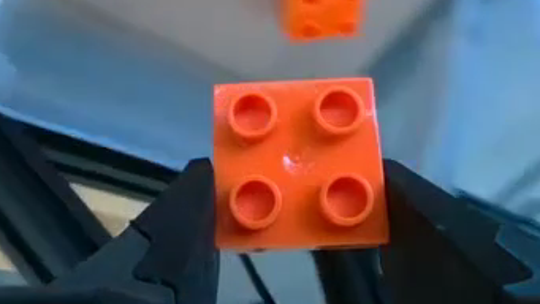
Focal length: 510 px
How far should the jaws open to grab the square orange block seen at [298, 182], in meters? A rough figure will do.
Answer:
The estimated width of the square orange block seen at [298, 182] is 0.03 meters.
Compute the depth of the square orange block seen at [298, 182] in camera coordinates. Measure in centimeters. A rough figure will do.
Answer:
The square orange block seen at [298, 182] has a depth from the camera of 9 centimeters.
